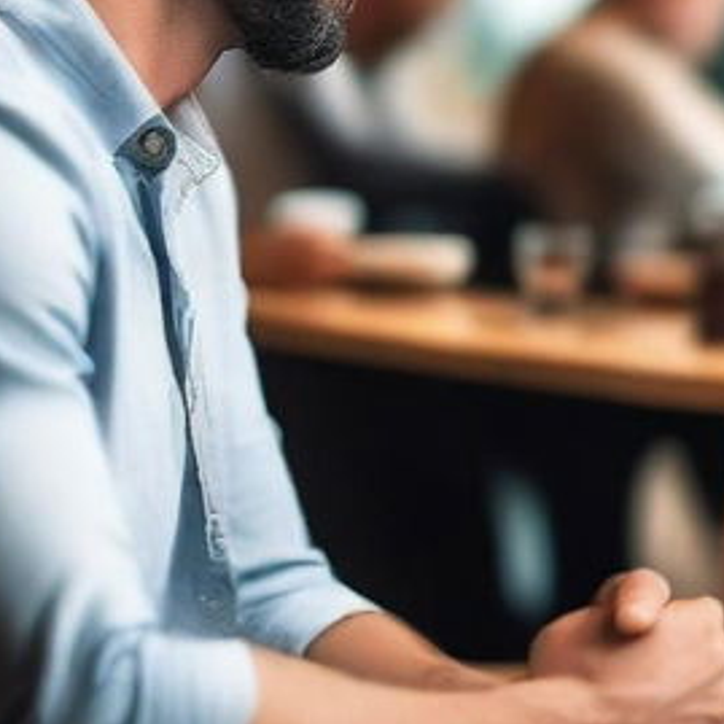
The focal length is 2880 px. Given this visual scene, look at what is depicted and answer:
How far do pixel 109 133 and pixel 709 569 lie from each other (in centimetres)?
425

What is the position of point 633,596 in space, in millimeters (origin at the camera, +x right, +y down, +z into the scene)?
(164, 141, 1748)

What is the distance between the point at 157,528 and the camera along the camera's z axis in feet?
5.96

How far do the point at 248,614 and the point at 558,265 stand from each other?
259 cm

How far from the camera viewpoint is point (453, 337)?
427 cm

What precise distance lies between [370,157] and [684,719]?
4.28 metres

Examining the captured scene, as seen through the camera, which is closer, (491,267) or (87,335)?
(87,335)

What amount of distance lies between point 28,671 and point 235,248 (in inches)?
24.8

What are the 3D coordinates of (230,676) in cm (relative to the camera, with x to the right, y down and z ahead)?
(-7, 17, 154)

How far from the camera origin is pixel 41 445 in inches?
60.2

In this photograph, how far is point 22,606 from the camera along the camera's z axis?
1.51m

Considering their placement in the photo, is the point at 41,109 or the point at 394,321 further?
the point at 394,321

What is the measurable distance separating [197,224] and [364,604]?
11.6 inches

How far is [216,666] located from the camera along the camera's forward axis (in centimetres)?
154

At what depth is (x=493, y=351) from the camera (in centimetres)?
412

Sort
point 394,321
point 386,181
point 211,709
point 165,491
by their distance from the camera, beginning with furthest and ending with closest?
point 386,181, point 394,321, point 165,491, point 211,709

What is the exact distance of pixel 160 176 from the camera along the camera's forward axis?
1.81 m

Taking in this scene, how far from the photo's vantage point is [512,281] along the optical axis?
598cm

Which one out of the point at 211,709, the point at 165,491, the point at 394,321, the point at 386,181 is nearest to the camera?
the point at 211,709

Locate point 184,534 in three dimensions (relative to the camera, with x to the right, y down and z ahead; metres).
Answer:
(-0.12, 0.11, 1.91)

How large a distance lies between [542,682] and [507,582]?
369 centimetres

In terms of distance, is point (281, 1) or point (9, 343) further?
point (281, 1)

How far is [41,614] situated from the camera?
1506mm
